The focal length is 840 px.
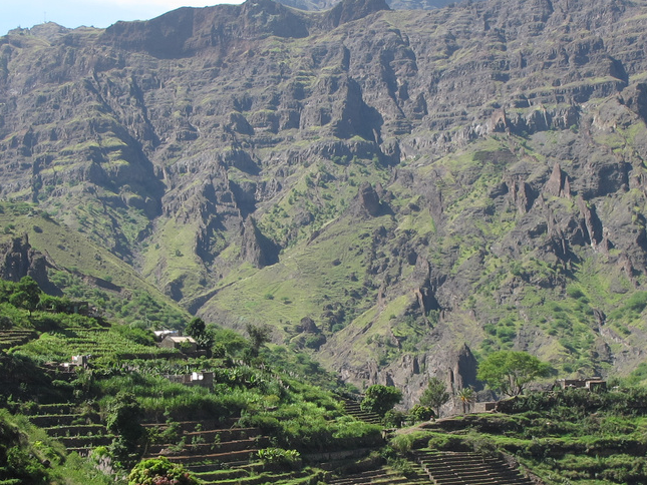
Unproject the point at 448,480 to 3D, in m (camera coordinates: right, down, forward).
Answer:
(10.63, 20.30, 68.49)

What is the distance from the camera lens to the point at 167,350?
6979cm

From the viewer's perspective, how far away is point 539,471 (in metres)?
74.3

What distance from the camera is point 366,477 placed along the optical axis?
65.8 metres

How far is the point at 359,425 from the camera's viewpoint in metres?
72.0

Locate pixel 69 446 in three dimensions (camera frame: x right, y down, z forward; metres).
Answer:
(-14.18, 11.66, 48.04)

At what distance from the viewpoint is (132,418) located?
51221 mm

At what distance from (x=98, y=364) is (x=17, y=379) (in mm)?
7078

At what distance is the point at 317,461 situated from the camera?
6496 centimetres

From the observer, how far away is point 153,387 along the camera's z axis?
58134mm

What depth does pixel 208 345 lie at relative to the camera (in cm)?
8131

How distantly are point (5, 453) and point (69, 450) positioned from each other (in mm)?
14195

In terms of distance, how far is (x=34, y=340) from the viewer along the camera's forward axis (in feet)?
204

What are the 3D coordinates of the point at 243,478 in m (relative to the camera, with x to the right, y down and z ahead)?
(-5.33, 15.84, 55.20)
